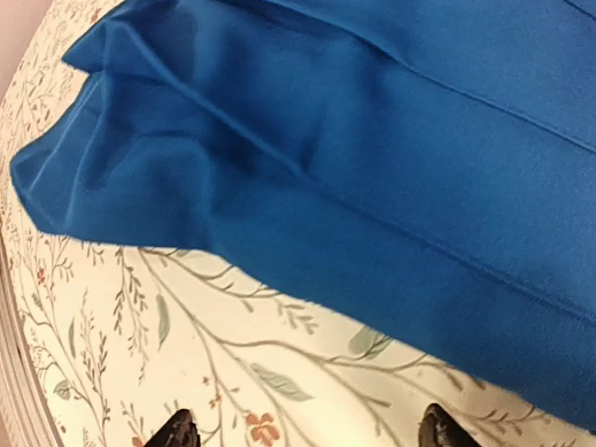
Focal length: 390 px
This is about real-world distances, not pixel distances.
Q1. Next, the distance between the spot at pixel (221, 139) and the spot at pixel (167, 270). Reply in plain English.
A1. 78 millimetres or so.

Q2. Give me the depth of the spot at pixel (462, 288). Reply in plain English.
A2. It's roughly 93 millimetres from the lens.

Q3. Distance from the spot at pixel (570, 75) to the spot at pixel (165, 93)? Reply in plain English.
A3. My estimate is 149 millimetres.

Q4. Which one is deeper in the image, the spot at pixel (479, 35) or the spot at pixel (167, 270)? Reply in plain English.
A4. The spot at pixel (167, 270) is the more distant one.

